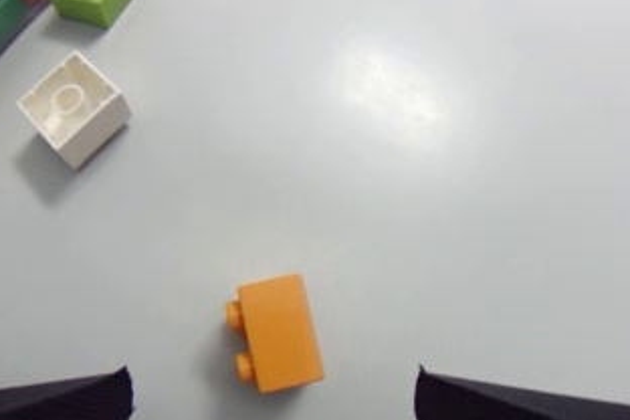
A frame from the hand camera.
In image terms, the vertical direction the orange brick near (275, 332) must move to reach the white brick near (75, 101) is up.
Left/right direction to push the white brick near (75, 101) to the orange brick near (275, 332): right.
